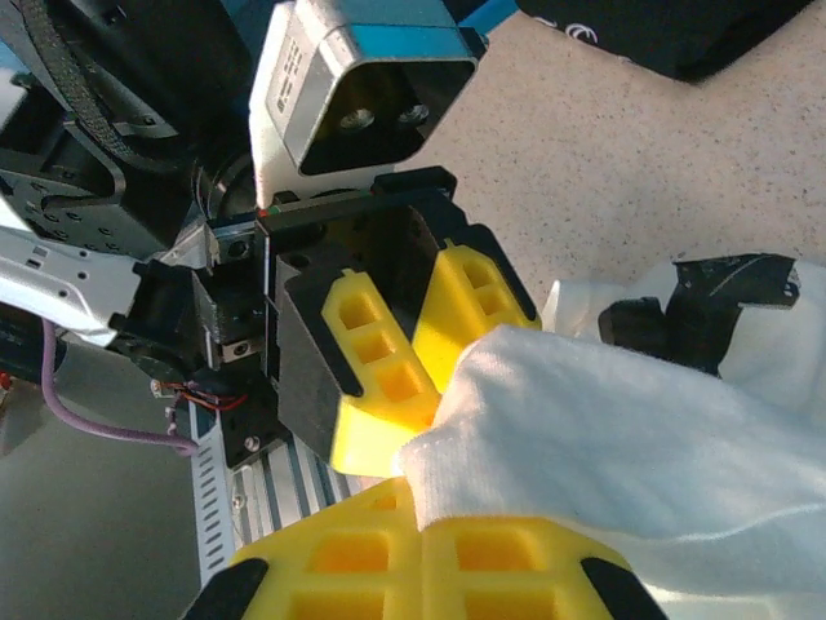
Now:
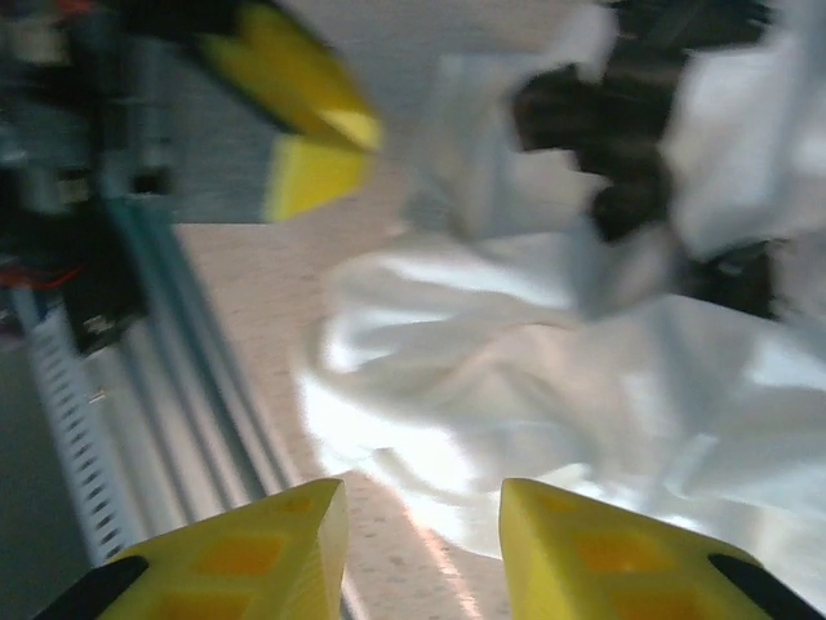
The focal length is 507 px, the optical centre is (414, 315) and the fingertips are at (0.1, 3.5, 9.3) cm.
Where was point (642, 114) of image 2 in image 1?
[701, 338]
